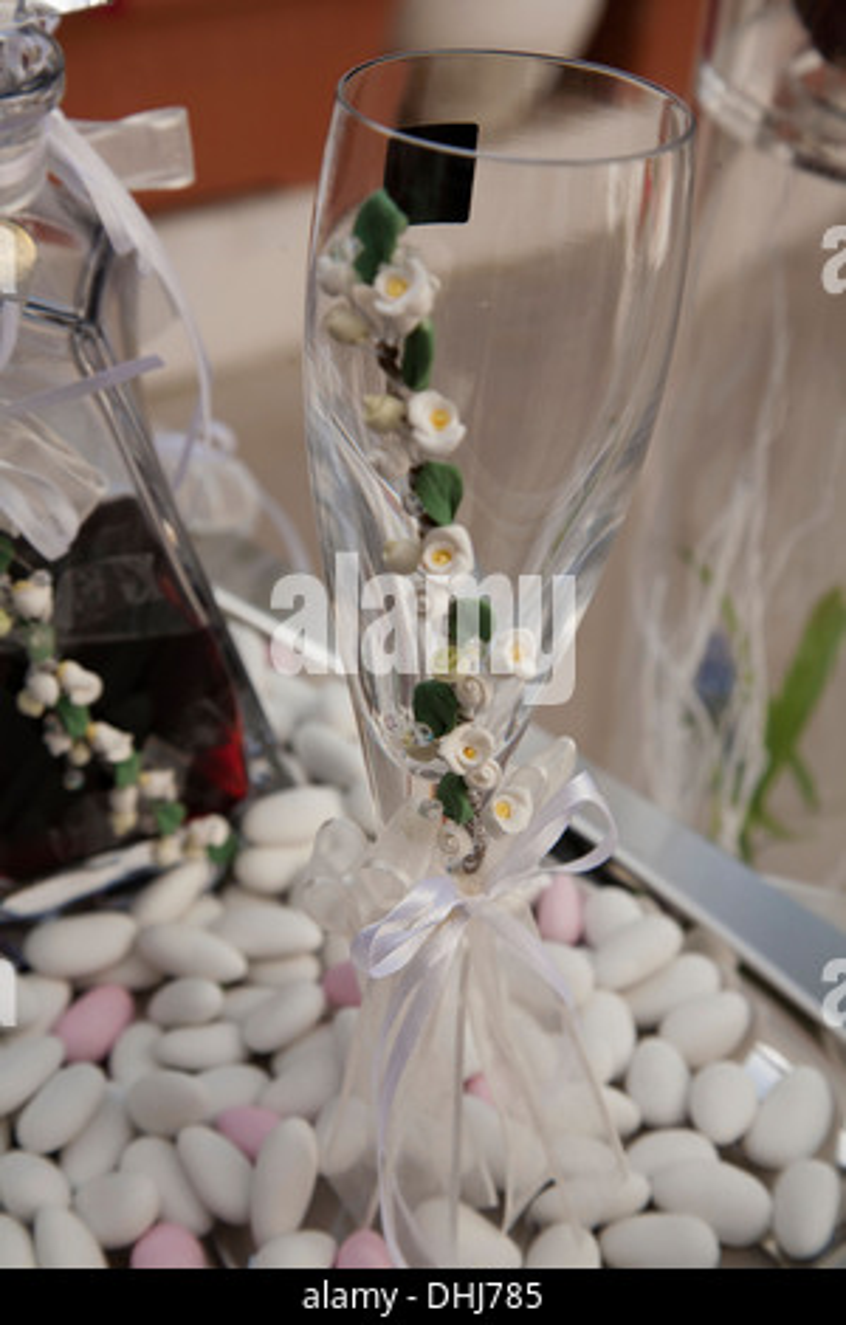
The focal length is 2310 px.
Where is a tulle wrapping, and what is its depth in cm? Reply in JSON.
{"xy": [449, 1036], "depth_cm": 47.6}
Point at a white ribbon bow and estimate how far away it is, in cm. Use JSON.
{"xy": [438, 948], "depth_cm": 45.0}
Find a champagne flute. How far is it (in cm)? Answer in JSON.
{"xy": [480, 379], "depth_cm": 39.8}
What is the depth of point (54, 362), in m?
0.51
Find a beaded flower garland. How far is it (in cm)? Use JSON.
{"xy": [435, 506], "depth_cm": 39.7}
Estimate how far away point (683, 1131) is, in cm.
49.7
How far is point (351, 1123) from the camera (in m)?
0.48
